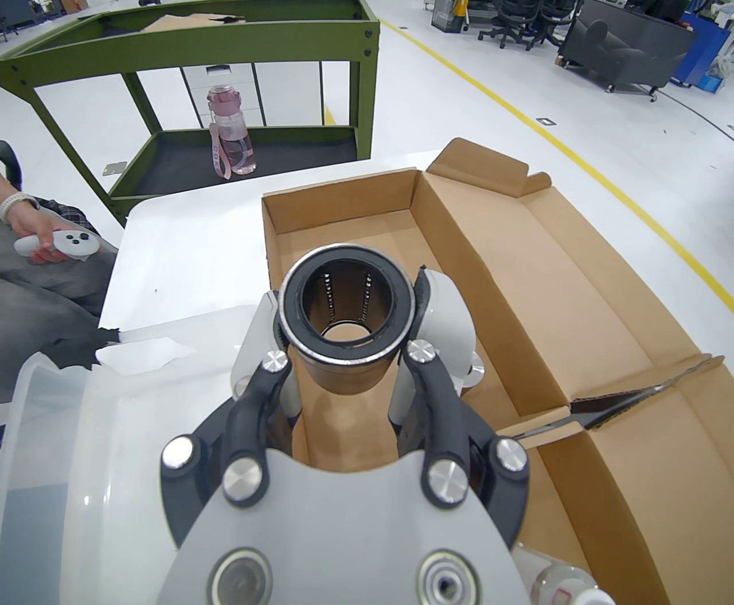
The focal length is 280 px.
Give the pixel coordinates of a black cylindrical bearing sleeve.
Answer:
(348, 298)

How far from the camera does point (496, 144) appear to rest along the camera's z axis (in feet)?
5.383

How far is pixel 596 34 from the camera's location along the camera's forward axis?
2.146 m

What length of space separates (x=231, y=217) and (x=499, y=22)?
166.99 inches

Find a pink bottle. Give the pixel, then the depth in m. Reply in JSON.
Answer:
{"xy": [230, 132], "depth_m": 0.697}

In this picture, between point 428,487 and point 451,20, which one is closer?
point 428,487

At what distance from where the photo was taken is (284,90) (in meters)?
1.553

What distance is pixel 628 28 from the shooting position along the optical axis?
6.319ft

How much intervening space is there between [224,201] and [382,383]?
0.376 metres

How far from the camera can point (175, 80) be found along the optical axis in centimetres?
220.0

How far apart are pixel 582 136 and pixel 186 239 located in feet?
8.117

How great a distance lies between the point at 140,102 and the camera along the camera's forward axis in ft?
2.412

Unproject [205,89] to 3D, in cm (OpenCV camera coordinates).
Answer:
(-78.4, -103.7, 136.4)

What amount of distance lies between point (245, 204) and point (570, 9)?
433.0 centimetres

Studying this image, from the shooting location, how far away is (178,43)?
423 millimetres

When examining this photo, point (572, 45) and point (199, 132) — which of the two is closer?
point (199, 132)

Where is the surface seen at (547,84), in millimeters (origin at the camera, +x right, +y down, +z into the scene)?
(1712, -1849, 2296)

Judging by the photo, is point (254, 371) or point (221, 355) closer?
point (254, 371)

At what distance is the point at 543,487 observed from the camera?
0.733ft
